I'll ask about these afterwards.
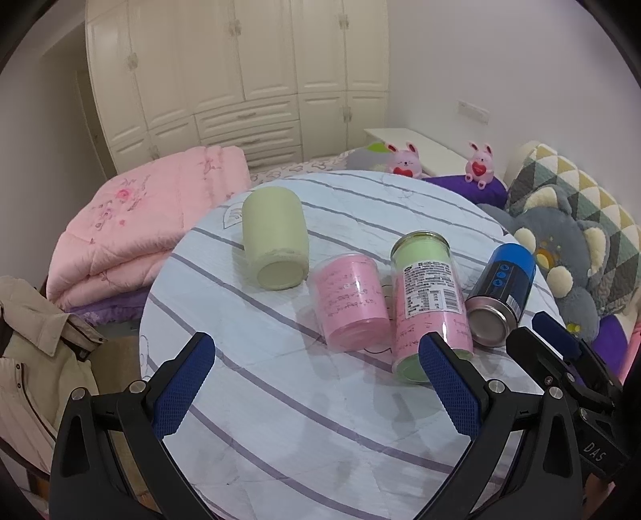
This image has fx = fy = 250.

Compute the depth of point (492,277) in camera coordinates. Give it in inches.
7.6
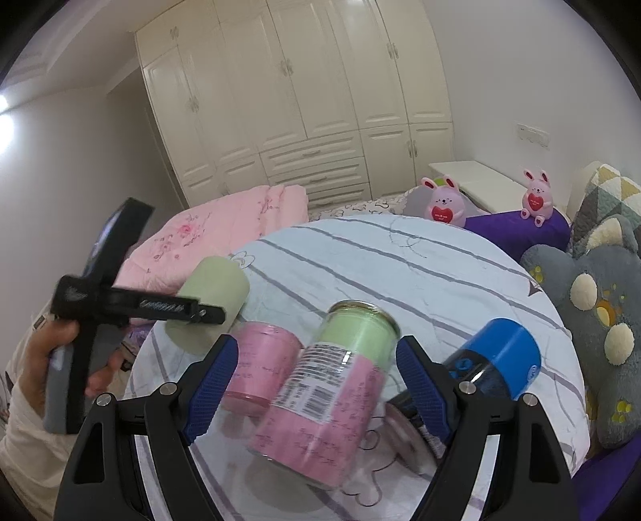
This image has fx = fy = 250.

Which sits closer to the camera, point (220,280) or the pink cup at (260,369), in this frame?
pink cup at (260,369)
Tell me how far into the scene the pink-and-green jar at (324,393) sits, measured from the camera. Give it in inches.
5.3
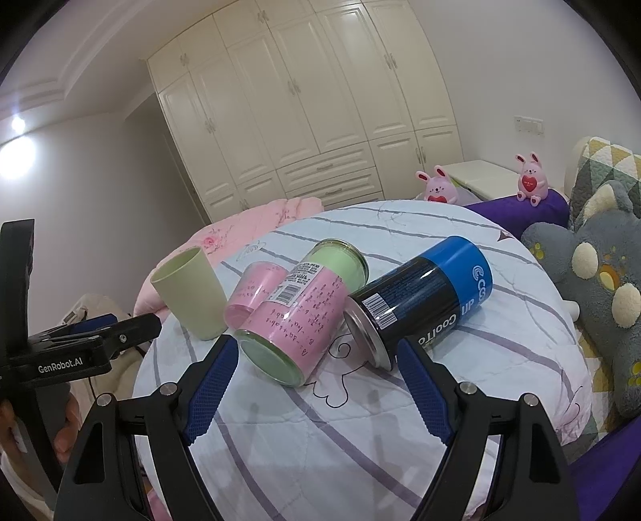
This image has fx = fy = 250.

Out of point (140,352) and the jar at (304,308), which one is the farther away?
point (140,352)
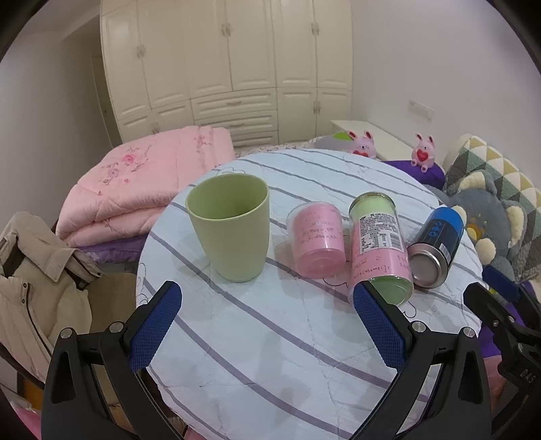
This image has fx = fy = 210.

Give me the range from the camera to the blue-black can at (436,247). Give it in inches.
6.6
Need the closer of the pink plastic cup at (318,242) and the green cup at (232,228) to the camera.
green cup
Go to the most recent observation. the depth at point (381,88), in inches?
49.9
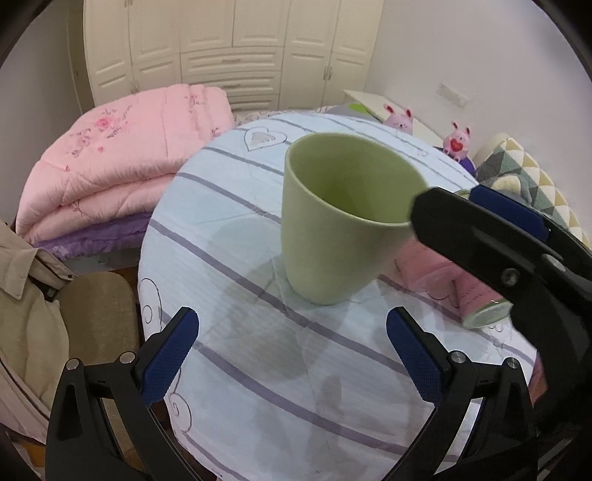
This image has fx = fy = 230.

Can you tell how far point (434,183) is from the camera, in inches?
11.5
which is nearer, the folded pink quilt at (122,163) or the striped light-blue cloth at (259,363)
striped light-blue cloth
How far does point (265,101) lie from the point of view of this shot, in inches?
64.8
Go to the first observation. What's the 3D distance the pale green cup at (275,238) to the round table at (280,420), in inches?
6.7
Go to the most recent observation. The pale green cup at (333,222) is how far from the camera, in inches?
3.6
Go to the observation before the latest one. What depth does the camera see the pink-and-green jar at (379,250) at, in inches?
6.8
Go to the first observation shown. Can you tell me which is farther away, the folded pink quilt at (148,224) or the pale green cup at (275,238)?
folded pink quilt
